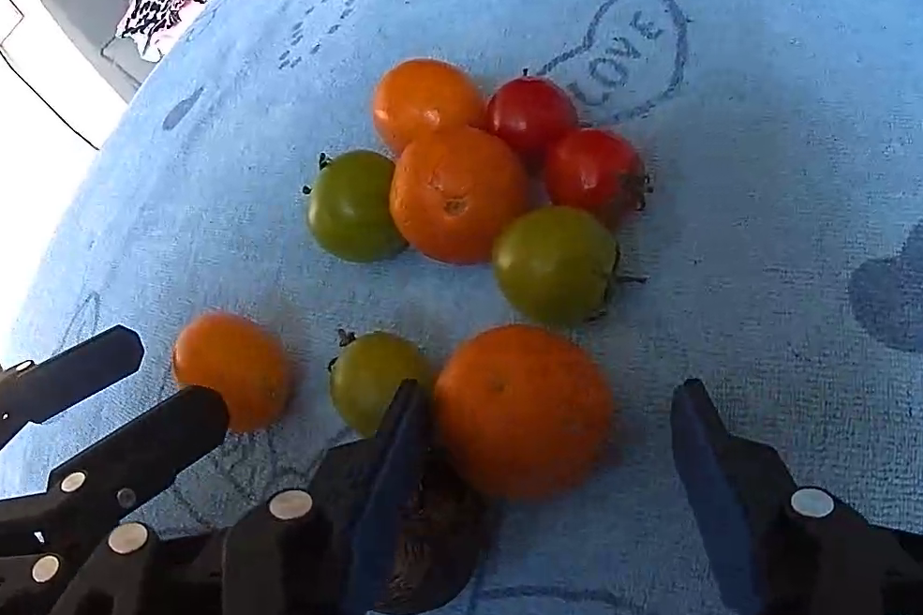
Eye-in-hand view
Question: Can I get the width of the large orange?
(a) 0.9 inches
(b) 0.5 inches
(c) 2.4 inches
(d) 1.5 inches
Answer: d

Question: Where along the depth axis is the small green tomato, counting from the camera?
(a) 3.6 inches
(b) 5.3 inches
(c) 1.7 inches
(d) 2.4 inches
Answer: b

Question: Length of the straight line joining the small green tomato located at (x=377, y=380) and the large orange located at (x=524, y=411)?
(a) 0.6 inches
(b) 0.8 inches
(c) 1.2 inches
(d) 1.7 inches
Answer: d

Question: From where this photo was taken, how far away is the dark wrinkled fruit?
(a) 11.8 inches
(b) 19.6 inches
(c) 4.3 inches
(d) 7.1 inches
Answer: c

